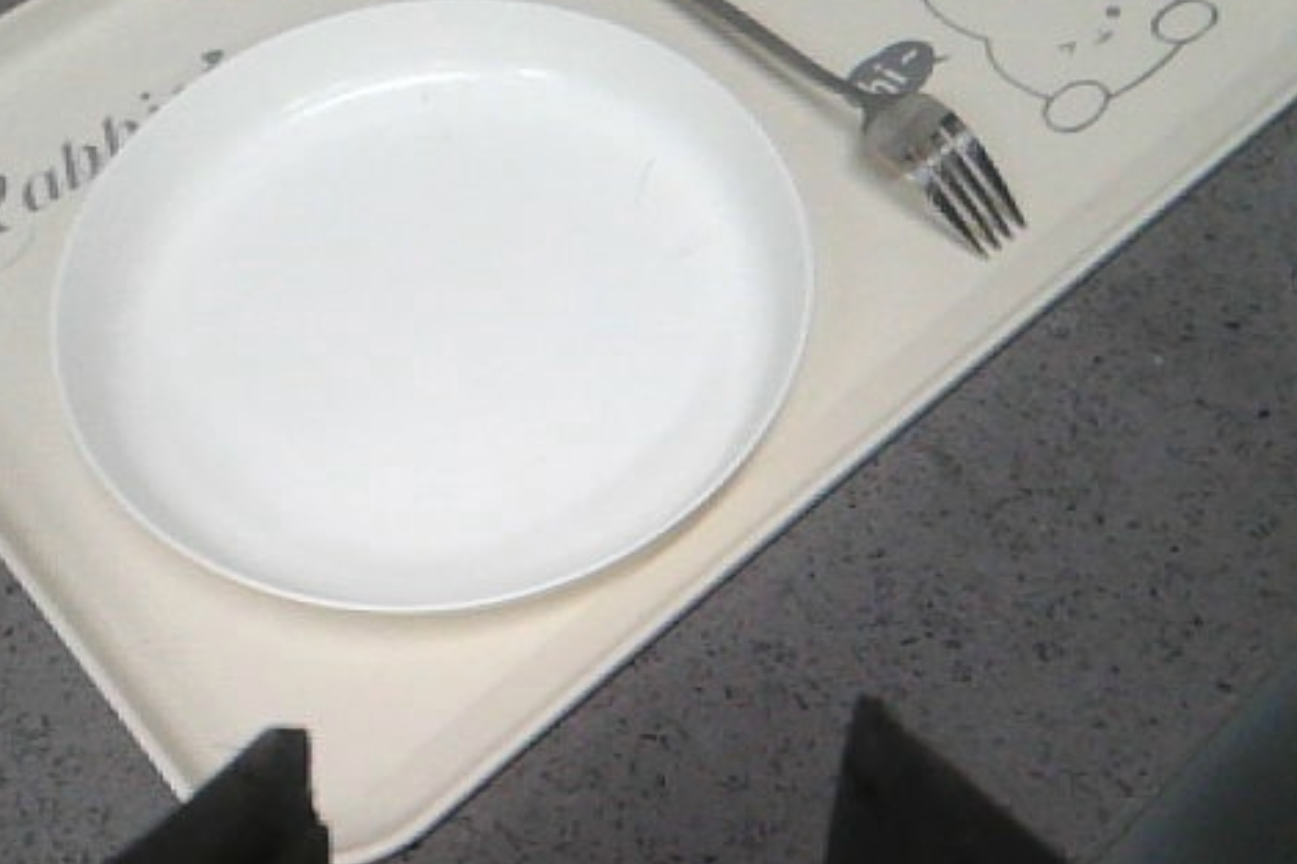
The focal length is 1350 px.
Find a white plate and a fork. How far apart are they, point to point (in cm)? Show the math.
White plate: pixel (434, 302), depth ≈ 34.7 cm
Fork: pixel (912, 133), depth ≈ 34.7 cm
Offset in the image plane ≈ 12.9 cm
Depth offset = 34.7 − 34.7 = 0.0 cm
Distance = √(offset in the image plane² + depth offset²) = √(12.9² + 0.0²) = 12.9 cm
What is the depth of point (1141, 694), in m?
0.292
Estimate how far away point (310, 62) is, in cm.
37.4
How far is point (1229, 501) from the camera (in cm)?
31.3
